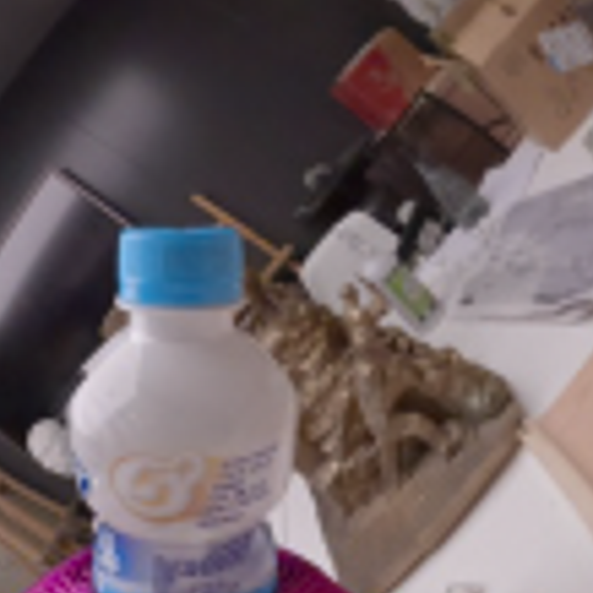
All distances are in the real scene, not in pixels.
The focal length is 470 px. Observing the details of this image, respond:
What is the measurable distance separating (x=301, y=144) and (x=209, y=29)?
86.7 cm

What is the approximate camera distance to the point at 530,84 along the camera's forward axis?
750mm

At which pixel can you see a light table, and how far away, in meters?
(552, 356), 0.468 meters

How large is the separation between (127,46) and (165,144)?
0.680 metres

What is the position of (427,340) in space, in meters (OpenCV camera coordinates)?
(0.216, 0.064, 0.758)

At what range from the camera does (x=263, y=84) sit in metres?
2.493

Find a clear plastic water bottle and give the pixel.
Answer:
(176, 524)

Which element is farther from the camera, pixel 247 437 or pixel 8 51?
pixel 8 51

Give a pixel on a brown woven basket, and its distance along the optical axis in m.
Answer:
(394, 427), 0.459 m

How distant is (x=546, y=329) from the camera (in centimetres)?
51.0

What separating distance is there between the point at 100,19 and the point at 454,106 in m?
2.051

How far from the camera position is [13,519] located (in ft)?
8.853

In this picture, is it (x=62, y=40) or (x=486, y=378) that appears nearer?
(x=486, y=378)

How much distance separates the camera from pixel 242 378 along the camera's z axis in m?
0.089

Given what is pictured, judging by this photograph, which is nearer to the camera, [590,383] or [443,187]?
[590,383]

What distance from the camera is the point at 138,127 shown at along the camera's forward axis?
249.9 cm

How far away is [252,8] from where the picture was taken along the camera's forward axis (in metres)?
2.399

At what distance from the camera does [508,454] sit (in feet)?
1.352

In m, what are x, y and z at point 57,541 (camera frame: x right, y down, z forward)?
(-1.626, 1.704, 2.696)

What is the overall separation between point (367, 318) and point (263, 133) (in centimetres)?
220.8
